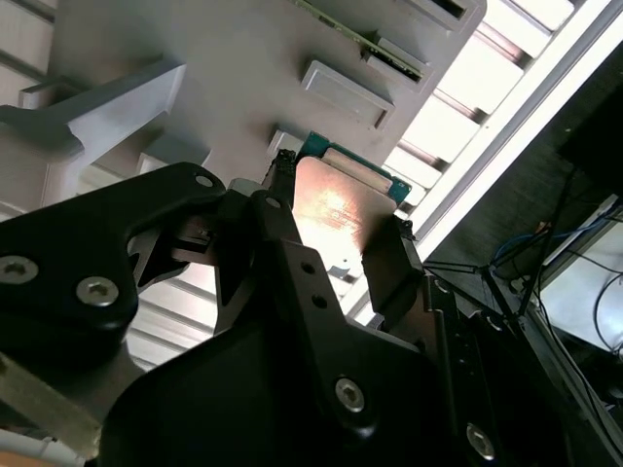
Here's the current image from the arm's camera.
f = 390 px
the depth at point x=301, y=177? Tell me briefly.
In this image, the depth of point x=301, y=177 is roughly 14.2 cm.
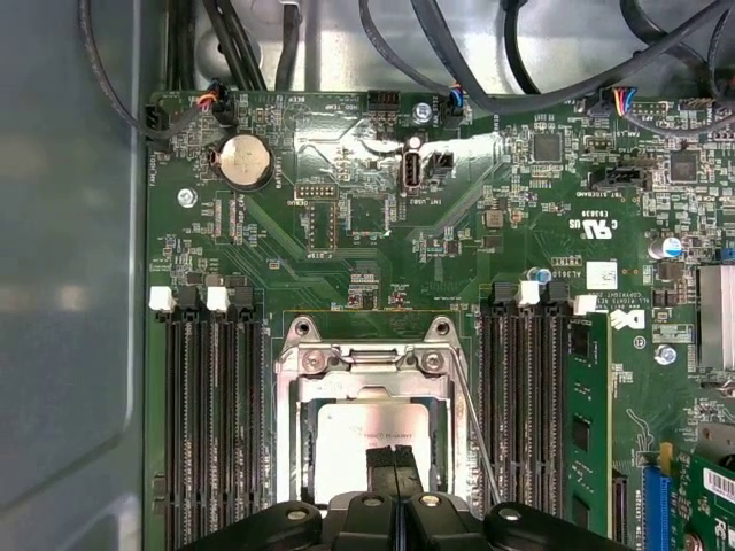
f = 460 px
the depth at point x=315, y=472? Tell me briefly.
In this image, the depth of point x=315, y=472 is roughly 17.4 cm.
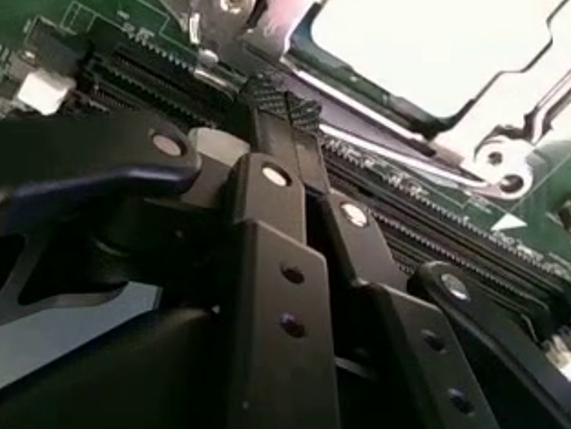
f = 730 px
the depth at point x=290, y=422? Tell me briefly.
In this image, the depth of point x=290, y=422 is roughly 7.0 cm.
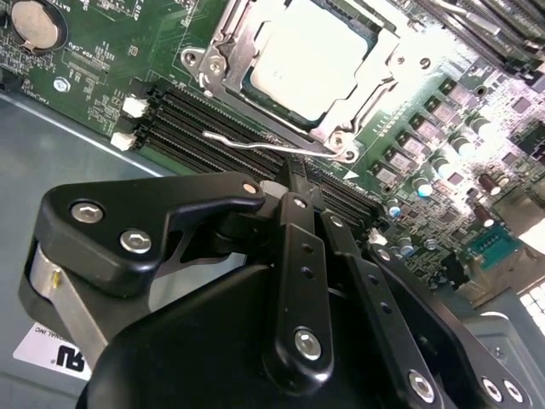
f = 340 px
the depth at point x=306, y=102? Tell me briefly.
In this image, the depth of point x=306, y=102 is roughly 16.0 cm.
